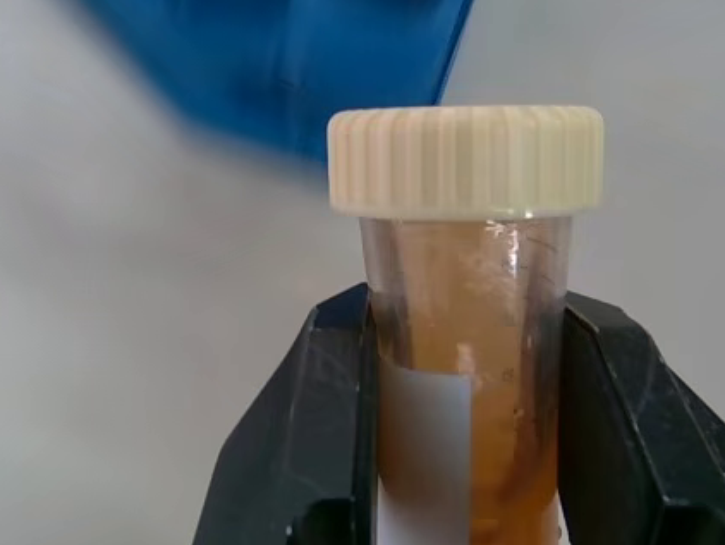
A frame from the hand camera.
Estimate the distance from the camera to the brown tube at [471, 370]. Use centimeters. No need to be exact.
8 centimetres
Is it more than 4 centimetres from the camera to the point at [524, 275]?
Yes
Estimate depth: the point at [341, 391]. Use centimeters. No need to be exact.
7 centimetres
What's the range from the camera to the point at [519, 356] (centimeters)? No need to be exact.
8 centimetres
